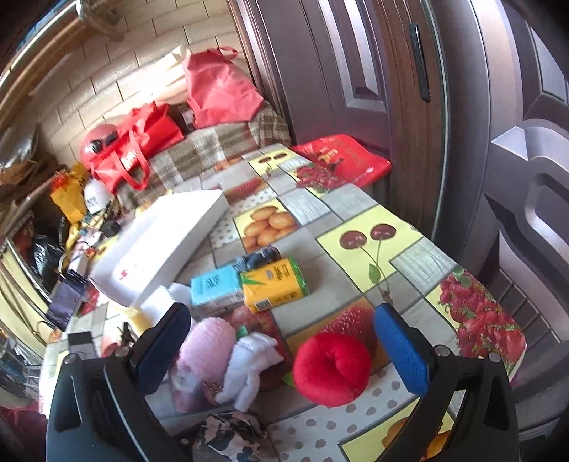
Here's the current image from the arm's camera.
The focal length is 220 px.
(1) Does the point at [292, 86] appear closer to the camera than the point at [210, 219] in this picture?
Solution: no
(2) For this image, determine the depth of the point at [152, 140]. (Unit: metres) Leave out the unit.
Solution: 0.620
(3) Which of the two, the point at [121, 317] or the point at [430, 233], is further from the camera?
Solution: point at [430, 233]
(4) What depth would a depth sensor at the camera report for the point at [145, 351] in metres? Leave out the unit.
Solution: 0.064
(5) Can you estimate how far the point at [292, 86] is from the point at [430, 233] in metres? Leave out the unit.
Solution: 0.661
(6) I want to know how far the point at [395, 345] is from the camera. (Unit: metres) Leave out the unit.
Solution: 0.079
(7) What is the direct line distance between the point at [152, 140] and the point at [121, 317] in metres? Leave out the unit.
Solution: 0.614
